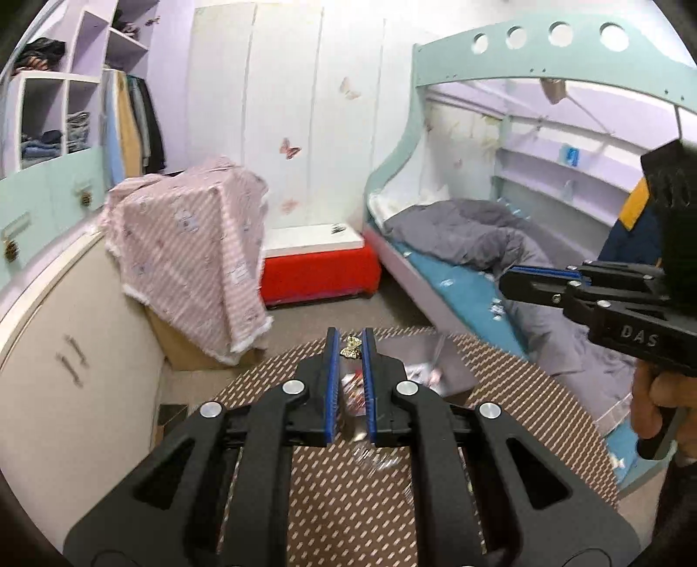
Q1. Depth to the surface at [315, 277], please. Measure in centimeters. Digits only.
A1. 147.9

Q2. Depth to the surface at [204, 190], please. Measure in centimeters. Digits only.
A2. 74.9

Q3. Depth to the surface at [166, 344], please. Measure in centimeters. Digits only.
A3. 95.8

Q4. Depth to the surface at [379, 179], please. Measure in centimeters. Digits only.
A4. 166.6

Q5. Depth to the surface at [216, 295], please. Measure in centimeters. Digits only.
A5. 88.6

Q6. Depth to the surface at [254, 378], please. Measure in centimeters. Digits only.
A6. 31.8

